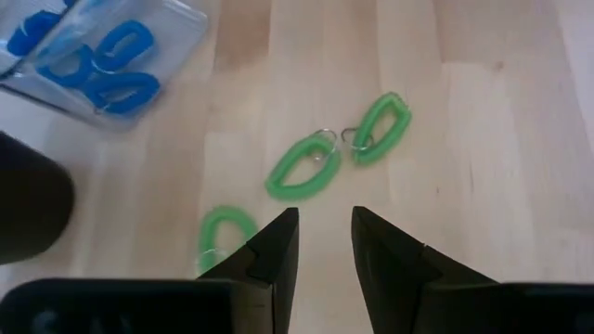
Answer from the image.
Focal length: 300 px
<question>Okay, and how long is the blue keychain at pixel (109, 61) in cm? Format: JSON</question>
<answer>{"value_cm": 5.5}</answer>
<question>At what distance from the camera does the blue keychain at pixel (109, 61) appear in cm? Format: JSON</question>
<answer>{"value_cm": 26.0}</answer>
